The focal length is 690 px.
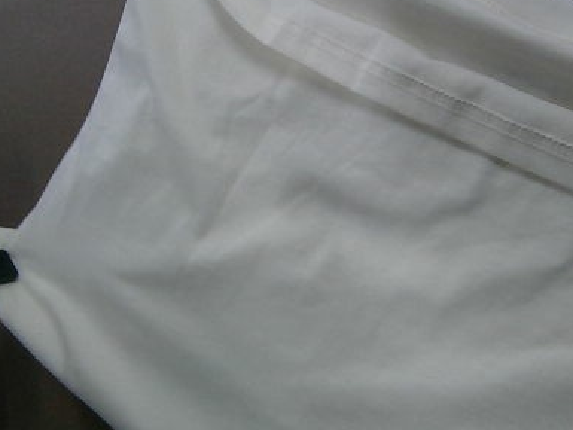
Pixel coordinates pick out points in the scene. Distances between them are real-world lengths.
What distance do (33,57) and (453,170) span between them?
0.999ft

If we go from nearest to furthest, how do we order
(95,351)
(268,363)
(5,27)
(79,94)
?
(268,363)
(95,351)
(79,94)
(5,27)

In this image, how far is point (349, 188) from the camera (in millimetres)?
343

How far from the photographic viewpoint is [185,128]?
0.396m

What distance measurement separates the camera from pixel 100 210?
424 millimetres

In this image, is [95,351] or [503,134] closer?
[503,134]

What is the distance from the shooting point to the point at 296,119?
35.9 cm

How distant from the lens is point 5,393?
47.5cm

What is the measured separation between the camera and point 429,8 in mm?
315

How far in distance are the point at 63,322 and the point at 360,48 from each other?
239 mm

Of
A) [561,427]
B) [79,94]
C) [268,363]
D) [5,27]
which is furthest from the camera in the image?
[5,27]

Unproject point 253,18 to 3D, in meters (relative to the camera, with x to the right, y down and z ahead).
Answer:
(-0.018, -0.107, 0.372)

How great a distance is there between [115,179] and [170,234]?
2.22 inches

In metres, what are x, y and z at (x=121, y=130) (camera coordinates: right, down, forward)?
(-0.100, -0.052, 0.424)

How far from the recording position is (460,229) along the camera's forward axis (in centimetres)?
31.6

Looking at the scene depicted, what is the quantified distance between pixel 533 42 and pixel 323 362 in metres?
0.181

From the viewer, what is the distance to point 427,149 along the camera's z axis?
325 mm

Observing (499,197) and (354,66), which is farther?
(354,66)

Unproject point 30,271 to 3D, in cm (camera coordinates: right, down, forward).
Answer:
(-15.8, 3.4, 44.7)

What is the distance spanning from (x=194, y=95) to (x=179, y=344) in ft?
0.453

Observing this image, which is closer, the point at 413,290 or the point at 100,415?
the point at 413,290

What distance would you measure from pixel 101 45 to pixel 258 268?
0.603ft

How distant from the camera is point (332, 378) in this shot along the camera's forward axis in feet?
1.120
